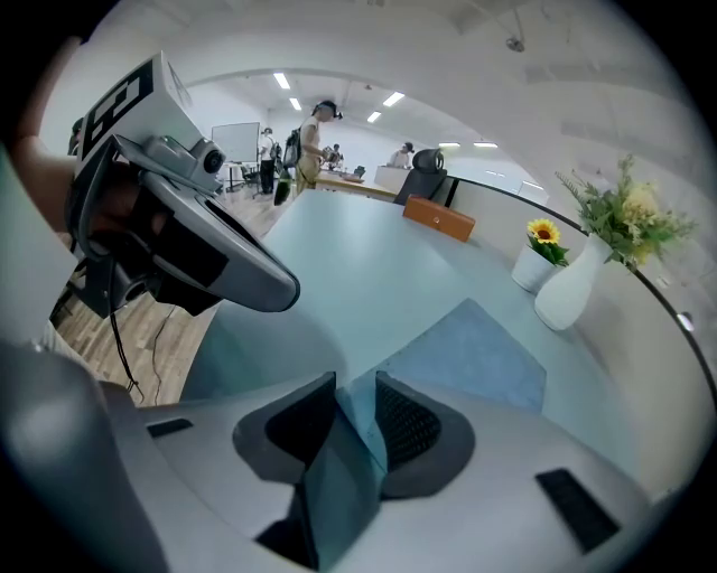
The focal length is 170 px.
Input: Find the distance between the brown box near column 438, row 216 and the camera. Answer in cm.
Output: about 51.2 cm
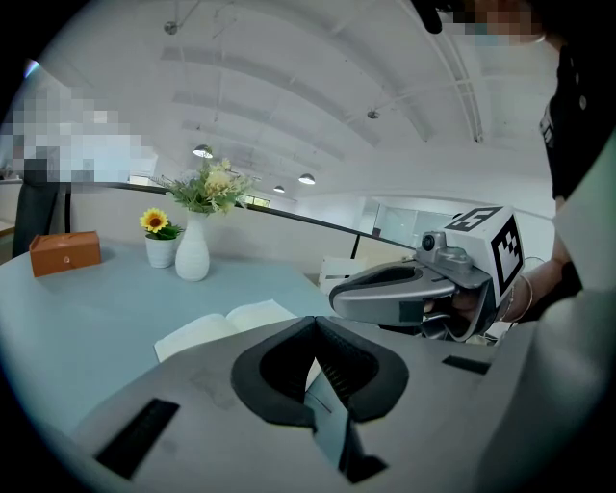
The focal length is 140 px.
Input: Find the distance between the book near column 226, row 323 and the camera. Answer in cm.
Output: about 25.5 cm
